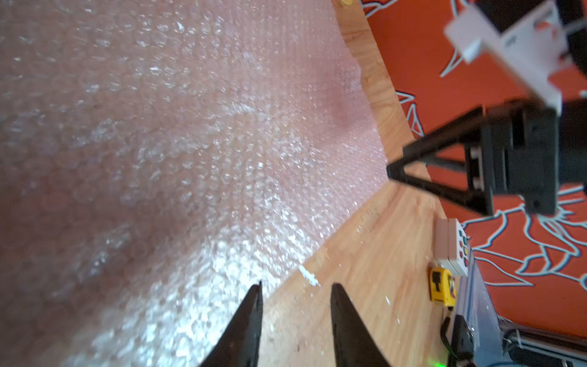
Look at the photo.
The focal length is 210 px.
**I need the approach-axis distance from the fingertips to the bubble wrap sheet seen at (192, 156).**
76 mm

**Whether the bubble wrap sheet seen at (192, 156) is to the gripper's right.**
no

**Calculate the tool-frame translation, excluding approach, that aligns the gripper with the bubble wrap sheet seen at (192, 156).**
74 mm left, then 35 mm up

